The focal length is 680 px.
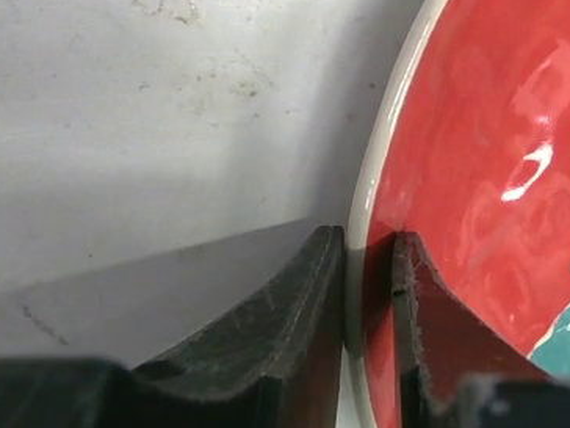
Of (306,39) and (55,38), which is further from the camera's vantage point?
(306,39)

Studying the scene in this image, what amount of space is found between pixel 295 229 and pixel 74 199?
0.155ft

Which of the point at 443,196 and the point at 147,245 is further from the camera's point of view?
the point at 443,196

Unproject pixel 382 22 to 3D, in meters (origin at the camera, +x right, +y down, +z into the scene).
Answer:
(0.022, -0.042, 0.146)

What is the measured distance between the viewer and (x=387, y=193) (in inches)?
5.58

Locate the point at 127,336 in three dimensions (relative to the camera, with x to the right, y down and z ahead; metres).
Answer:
(-0.030, 0.024, 0.140)

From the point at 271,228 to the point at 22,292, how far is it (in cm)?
4.9

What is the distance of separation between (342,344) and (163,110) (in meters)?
0.061

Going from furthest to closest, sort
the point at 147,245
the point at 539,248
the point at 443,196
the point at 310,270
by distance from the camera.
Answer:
the point at 539,248
the point at 443,196
the point at 147,245
the point at 310,270

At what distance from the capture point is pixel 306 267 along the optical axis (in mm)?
117

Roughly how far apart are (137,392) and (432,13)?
112 mm

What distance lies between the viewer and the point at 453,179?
0.158m

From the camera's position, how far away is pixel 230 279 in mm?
148

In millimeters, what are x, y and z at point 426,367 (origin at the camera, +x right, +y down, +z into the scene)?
(16, 17, 75)

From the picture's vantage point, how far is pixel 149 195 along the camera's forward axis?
0.133 metres

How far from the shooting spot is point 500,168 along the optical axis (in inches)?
6.58

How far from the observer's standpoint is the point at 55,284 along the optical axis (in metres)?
0.129

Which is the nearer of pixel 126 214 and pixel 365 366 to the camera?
pixel 126 214

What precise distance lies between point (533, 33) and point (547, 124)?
2.6cm

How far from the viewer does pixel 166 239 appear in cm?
13.7

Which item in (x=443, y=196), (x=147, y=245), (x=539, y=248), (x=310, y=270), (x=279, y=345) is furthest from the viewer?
(x=539, y=248)

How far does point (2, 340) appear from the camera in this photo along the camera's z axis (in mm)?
128

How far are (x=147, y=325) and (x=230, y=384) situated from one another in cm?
7.5
